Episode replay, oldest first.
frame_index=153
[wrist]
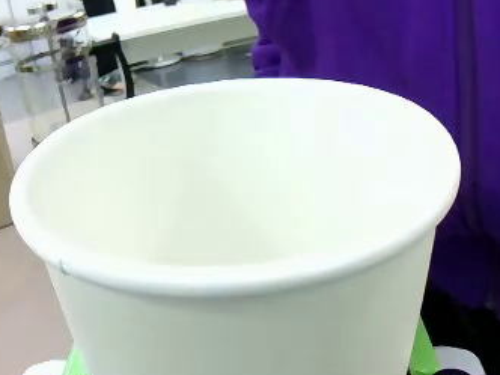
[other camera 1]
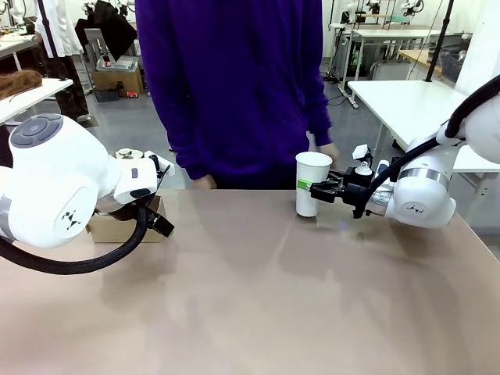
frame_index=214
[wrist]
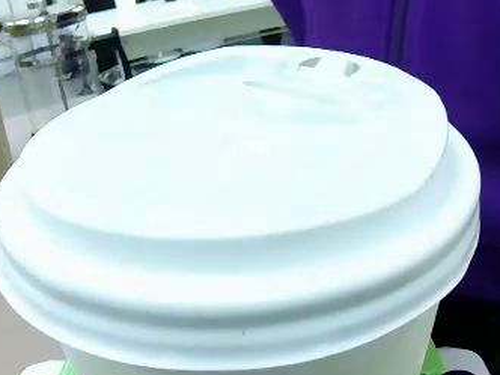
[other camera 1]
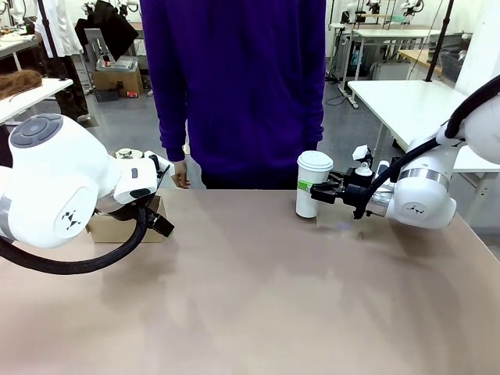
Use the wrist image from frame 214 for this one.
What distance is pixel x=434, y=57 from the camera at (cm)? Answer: The depth is 24.6 centimeters.
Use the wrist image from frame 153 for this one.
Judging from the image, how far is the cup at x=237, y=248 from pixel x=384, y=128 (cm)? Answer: About 5.0 centimeters apart.
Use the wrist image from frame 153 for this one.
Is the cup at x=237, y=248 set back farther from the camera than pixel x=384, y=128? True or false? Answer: true
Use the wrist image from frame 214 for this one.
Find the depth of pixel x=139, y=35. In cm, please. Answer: About 149.0 centimeters from the camera.
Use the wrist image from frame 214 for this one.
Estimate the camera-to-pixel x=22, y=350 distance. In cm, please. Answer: Maybe 31.5 centimeters.
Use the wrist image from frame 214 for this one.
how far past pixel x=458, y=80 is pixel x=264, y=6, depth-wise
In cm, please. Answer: by 135.0 centimeters
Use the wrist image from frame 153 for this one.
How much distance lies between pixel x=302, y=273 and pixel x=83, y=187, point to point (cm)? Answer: I get 6.4 centimeters.
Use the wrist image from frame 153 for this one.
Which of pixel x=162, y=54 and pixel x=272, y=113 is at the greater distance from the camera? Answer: Pixel x=162, y=54, it's more distant.
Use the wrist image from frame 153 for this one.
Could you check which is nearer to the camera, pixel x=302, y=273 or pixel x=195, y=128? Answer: pixel x=302, y=273
